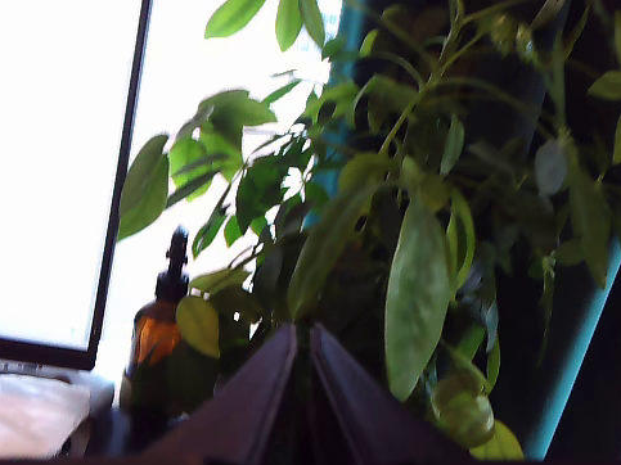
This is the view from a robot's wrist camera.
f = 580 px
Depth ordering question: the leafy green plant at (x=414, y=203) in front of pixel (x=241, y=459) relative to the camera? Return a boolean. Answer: False
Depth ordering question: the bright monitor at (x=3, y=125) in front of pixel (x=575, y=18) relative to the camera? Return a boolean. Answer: True
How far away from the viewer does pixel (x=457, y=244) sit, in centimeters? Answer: The depth is 28.0 centimeters.
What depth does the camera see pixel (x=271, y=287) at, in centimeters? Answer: Somewhere near 43.7 centimeters.
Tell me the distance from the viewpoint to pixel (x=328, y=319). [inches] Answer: Depth: 16.8 inches.
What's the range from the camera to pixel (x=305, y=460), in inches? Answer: Approximately 20.8 inches.
